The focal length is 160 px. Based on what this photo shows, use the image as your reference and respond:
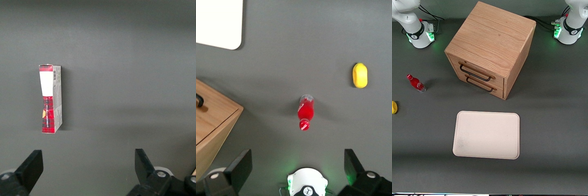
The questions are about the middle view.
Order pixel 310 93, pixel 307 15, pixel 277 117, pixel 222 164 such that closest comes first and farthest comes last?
pixel 307 15, pixel 310 93, pixel 277 117, pixel 222 164

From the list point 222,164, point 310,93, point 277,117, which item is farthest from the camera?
point 222,164

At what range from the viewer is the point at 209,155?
0.553 meters

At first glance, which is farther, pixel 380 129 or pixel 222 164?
pixel 222 164

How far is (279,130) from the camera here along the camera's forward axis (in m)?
0.659

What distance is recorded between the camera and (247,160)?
0.447 ft

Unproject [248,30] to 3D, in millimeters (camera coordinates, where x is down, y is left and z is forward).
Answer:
(-223, 149, 532)

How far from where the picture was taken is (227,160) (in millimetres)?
743

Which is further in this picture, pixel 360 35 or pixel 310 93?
pixel 310 93

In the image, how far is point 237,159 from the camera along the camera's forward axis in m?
0.120

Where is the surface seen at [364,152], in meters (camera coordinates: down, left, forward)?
(0.237, -0.307, 0.657)

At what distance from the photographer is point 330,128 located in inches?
24.90

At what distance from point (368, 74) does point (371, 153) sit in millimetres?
356

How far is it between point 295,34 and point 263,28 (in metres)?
0.106

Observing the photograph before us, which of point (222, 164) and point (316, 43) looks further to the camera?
point (222, 164)

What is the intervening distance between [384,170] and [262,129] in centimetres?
57.9

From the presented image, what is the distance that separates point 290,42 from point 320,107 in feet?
0.860

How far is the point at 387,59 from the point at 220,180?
23.02 inches

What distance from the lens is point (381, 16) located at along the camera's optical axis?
473 mm

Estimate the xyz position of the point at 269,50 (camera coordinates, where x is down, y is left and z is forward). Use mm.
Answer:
(-165, 85, 547)

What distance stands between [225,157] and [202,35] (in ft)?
1.709

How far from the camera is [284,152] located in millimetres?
695

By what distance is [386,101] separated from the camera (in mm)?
568
